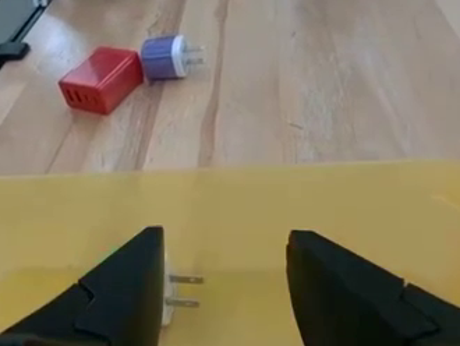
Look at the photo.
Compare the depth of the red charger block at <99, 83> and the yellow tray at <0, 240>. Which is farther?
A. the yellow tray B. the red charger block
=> B
